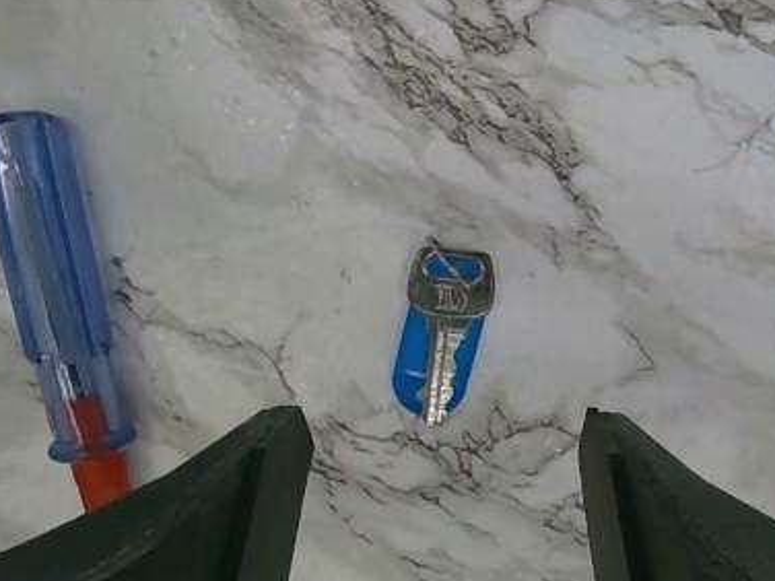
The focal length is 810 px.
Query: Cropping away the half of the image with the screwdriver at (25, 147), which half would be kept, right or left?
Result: Right.
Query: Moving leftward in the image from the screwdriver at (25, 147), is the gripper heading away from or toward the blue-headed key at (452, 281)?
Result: Away from.
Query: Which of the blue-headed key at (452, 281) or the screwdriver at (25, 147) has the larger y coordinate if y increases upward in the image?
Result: The screwdriver.
